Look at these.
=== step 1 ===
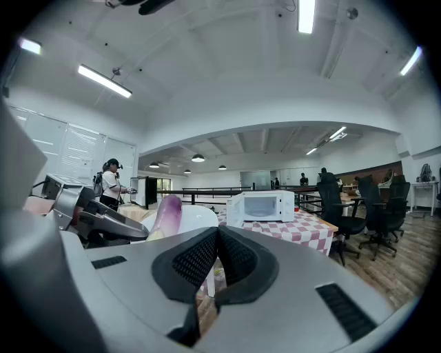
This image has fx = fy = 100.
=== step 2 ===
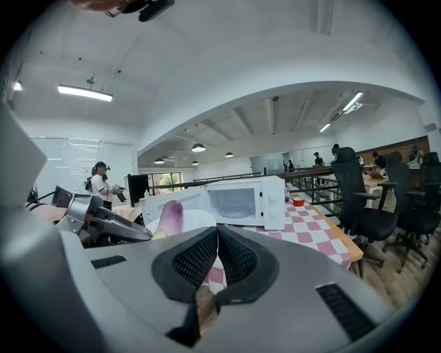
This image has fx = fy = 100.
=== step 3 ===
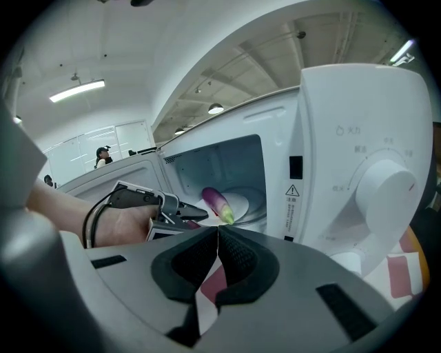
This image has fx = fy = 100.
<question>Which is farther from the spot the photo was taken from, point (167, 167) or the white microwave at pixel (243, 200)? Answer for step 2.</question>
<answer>point (167, 167)</answer>
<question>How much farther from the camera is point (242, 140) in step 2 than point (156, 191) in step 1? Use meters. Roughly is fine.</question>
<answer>3.6 m</answer>
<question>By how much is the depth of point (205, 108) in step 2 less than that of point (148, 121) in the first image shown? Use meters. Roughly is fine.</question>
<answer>1.3 m</answer>
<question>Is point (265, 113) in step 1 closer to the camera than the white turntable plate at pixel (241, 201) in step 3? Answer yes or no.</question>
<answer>no</answer>
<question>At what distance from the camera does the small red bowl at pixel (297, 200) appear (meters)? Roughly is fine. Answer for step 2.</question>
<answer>around 0.7 m</answer>
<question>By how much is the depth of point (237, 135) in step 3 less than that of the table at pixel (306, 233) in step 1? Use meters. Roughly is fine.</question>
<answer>0.4 m</answer>
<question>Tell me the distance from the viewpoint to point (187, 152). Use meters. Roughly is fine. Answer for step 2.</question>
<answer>around 5.5 m</answer>
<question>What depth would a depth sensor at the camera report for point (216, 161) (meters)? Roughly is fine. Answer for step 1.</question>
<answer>around 5.5 m</answer>
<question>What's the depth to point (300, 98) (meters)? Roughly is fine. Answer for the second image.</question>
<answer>around 2.5 m</answer>
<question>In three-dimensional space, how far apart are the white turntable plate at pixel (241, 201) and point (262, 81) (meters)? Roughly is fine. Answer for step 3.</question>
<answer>around 4.6 m</answer>
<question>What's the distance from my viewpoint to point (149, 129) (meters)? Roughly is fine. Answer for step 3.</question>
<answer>around 2.7 m</answer>
